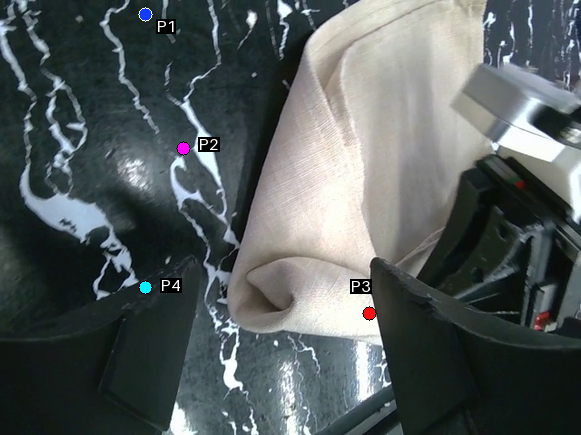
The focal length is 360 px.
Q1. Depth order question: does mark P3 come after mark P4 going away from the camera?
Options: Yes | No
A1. Yes

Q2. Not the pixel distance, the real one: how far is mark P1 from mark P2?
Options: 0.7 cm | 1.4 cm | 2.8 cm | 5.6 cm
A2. 5.6 cm

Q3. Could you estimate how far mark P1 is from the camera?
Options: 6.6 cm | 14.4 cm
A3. 14.4 cm

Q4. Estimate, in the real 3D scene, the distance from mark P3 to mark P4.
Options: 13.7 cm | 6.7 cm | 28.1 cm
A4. 13.7 cm

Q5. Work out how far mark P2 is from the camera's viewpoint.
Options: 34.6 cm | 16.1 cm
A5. 16.1 cm

